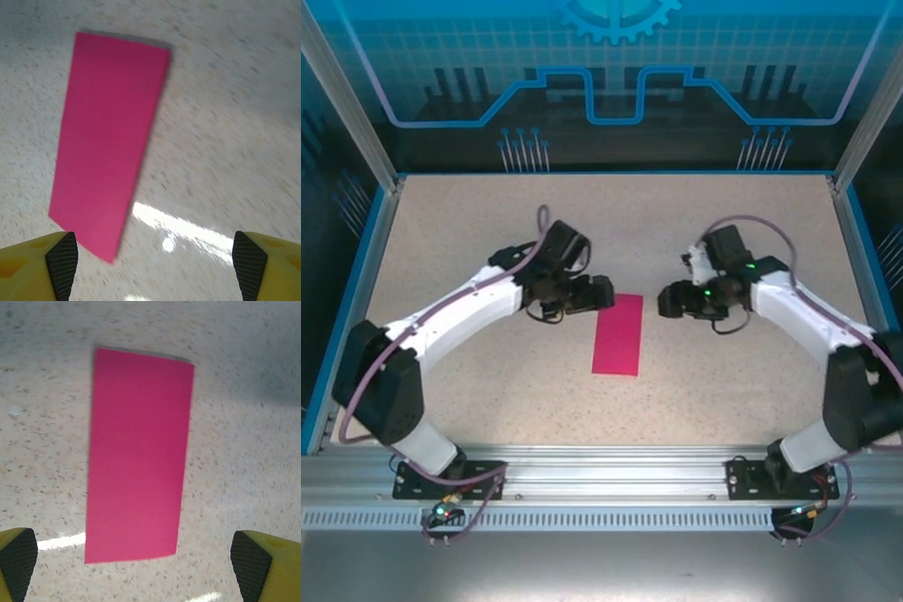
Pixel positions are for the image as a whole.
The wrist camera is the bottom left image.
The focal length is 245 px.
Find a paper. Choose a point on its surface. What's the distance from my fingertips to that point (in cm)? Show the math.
Where the fingertips would meet: pixel (133, 540), depth ≈ 9.3 cm
Paper: pixel (138, 454), depth ≈ 22.8 cm
Ahead = object depth - fingertip depth = 22.8 - 9.3 = 13.5 cm
Right of the fingertips ≈ 0.7 cm
Down from the fingertips ≈ -3.1 cm
Distance = sqrt(ahead^2 + right^2 + down^2) = sqrt(13.5^2 + 0.7^2 + (-3.1)^2) = 13.9 cm
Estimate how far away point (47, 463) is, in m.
0.20
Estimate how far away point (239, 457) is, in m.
0.27
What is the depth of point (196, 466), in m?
0.25
